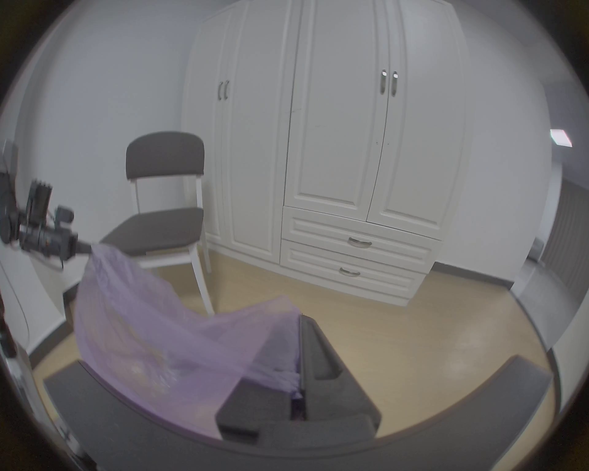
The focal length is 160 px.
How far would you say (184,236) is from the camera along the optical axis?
42.6cm

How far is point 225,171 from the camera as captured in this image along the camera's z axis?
2.684 feet

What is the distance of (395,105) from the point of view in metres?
0.45

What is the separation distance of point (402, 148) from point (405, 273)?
58.6 centimetres

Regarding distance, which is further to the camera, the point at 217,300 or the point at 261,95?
the point at 217,300

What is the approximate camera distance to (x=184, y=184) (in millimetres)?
961

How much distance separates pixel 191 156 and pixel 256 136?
32.1cm

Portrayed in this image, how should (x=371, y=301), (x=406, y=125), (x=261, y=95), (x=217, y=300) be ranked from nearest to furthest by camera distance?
(x=406, y=125) → (x=261, y=95) → (x=217, y=300) → (x=371, y=301)

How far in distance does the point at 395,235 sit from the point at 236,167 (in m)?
0.87

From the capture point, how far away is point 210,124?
0.72m

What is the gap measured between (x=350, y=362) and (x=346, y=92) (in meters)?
1.08

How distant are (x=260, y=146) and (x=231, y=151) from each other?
0.18m

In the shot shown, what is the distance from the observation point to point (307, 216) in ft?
2.49

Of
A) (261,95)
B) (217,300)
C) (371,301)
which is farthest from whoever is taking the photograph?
(371,301)

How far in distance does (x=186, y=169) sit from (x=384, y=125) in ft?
2.85

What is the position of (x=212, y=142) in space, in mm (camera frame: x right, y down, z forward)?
(-469, -537, 766)

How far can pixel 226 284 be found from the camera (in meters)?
0.85

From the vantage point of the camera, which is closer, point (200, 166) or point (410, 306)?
point (200, 166)

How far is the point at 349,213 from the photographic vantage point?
69.0 centimetres

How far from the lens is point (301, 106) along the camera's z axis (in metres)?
0.56

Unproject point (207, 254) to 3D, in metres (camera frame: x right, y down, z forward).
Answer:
(-0.508, 0.106, 0.850)

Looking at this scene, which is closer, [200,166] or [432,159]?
[432,159]

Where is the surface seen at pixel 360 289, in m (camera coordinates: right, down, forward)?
(0.368, 0.297, 0.831)
